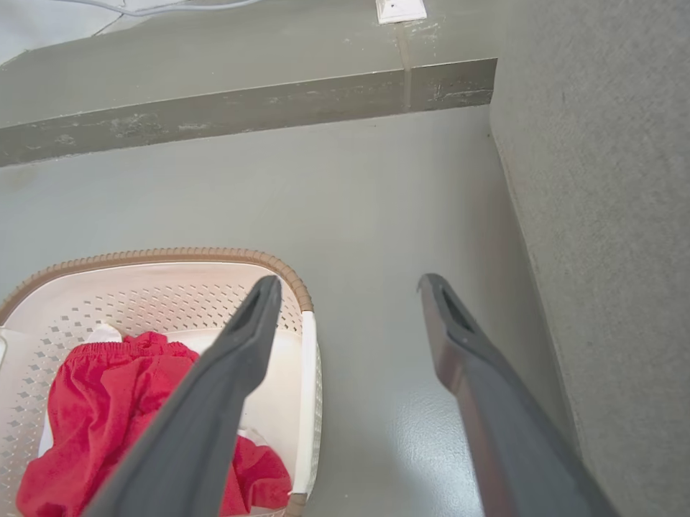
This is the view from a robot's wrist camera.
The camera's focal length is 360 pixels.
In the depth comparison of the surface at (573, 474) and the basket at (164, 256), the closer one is the surface at (573, 474).
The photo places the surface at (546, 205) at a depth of 25.6 cm.
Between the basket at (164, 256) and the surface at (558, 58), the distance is 32.5 cm.
